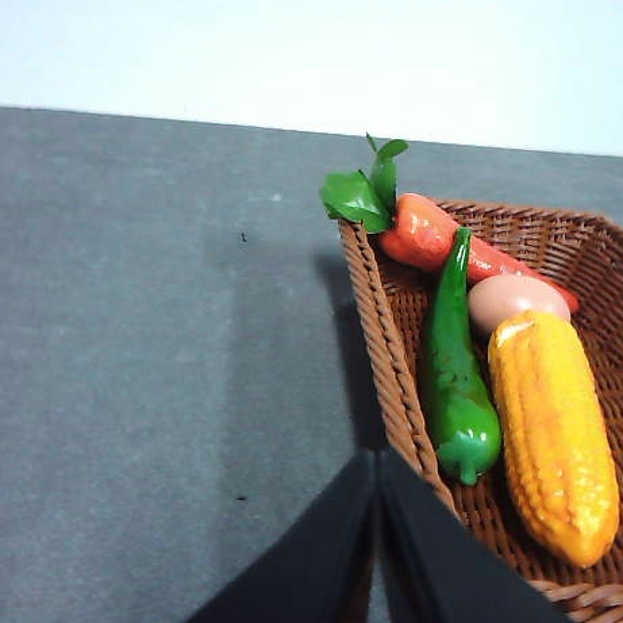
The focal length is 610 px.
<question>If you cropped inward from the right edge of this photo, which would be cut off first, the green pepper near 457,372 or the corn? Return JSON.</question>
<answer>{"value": "the corn"}</answer>
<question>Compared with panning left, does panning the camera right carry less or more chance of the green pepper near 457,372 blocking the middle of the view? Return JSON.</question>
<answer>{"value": "more"}</answer>
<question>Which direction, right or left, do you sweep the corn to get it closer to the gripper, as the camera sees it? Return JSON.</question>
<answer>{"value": "left"}</answer>
